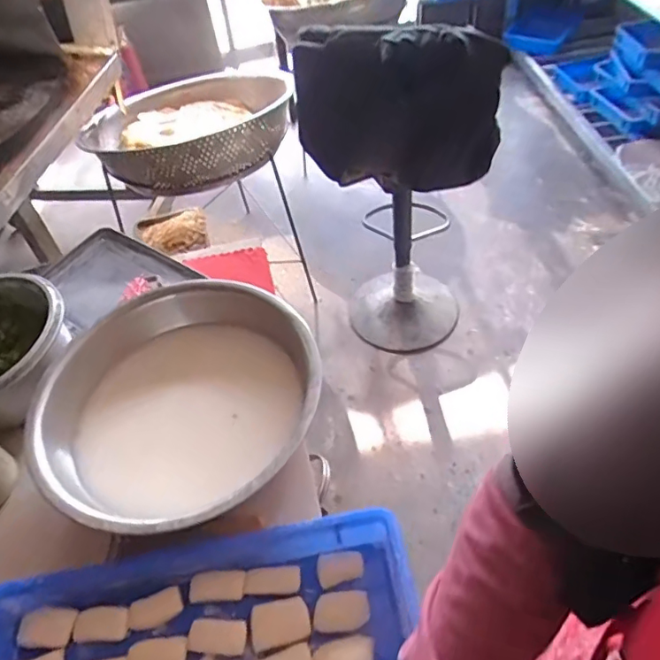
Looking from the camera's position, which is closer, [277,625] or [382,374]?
[277,625]

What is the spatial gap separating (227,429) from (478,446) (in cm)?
108.3

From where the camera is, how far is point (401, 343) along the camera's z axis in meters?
1.845

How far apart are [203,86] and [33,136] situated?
0.971 meters

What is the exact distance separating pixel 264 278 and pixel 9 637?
0.681m

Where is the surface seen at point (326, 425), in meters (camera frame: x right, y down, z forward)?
(-0.010, 0.296, 1.637)

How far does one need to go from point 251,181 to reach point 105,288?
4.578ft

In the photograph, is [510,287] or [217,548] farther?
[510,287]

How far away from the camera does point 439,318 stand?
76.50 inches

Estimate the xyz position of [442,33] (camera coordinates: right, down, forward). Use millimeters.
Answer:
(207, -544, 970)

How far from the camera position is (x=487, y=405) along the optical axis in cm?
169.7

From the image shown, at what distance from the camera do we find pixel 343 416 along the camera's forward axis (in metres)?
1.693

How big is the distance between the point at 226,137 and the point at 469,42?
2.452ft

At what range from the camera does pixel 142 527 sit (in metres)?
0.573

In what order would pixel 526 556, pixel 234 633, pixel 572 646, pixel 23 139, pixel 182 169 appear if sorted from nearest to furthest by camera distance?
pixel 526 556
pixel 572 646
pixel 234 633
pixel 23 139
pixel 182 169

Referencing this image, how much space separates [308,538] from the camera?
61.4 cm

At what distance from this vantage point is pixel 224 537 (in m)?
0.609

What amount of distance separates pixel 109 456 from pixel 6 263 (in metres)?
2.119

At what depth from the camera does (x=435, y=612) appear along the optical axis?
376 millimetres

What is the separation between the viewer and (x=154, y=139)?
175.8cm

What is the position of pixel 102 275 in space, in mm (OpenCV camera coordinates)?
(-443, -106, 1031)

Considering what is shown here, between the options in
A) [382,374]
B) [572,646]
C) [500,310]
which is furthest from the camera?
[500,310]

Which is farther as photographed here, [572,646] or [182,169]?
[182,169]
